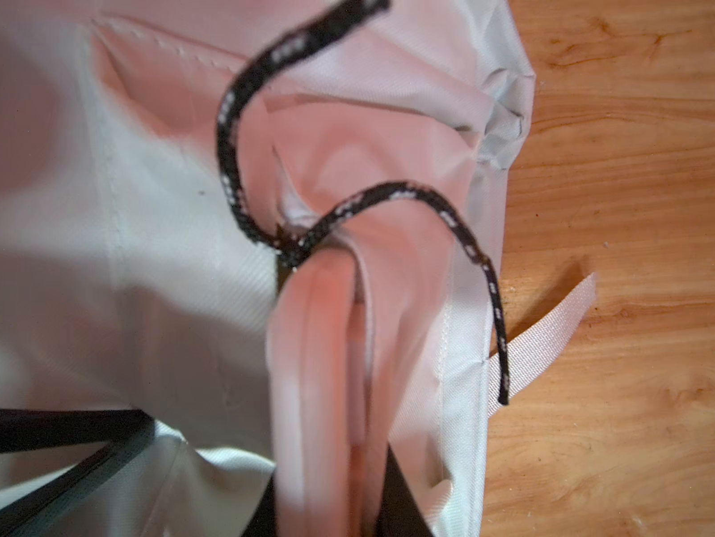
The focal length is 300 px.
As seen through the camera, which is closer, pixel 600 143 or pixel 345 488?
pixel 345 488

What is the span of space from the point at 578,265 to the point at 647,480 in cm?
14.1

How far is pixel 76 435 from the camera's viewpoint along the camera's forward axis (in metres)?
0.107

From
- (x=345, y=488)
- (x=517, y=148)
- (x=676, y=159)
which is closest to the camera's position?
(x=345, y=488)

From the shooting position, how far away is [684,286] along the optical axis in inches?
8.72

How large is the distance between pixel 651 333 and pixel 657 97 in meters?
0.151

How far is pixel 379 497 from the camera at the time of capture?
6.6 cm

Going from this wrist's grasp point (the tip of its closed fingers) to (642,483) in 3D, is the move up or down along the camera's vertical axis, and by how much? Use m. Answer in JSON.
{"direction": "down", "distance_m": 0.085}

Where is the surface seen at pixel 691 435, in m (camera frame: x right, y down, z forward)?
(0.222, 0.104, 0.222)

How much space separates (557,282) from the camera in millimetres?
211

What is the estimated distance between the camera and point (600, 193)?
0.705 feet

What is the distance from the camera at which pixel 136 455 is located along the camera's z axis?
0.129m

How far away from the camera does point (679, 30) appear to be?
0.221 m

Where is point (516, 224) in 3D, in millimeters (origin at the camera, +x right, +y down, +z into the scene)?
(105, -28, 208)

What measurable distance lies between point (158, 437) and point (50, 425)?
0.156 ft

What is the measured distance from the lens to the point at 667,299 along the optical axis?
0.220m

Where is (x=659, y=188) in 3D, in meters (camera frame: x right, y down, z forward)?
(0.205, -0.051, 0.220)

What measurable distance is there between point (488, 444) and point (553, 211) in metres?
0.150

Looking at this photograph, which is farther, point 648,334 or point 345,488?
point 648,334

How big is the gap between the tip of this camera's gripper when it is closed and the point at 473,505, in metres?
0.158

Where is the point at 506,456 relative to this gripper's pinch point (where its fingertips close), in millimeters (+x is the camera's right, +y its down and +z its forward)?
(104, 66, 111)

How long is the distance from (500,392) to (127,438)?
20.3 centimetres

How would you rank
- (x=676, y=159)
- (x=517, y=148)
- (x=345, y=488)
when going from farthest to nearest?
(x=676, y=159), (x=517, y=148), (x=345, y=488)

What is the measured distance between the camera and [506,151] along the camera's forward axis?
0.195m

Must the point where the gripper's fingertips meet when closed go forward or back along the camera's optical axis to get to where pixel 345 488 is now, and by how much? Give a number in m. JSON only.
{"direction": "back", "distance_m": 0.033}

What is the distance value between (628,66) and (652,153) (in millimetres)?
58
